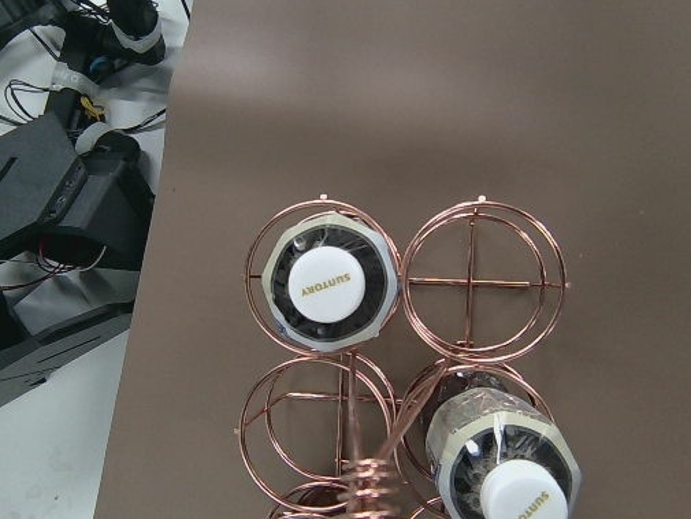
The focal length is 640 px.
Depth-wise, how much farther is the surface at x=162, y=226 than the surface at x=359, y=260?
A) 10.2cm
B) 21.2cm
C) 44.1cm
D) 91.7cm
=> B)
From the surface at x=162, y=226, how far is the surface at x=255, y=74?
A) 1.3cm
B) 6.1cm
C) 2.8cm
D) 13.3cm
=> D)
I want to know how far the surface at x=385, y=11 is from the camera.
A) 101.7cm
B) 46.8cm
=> B)
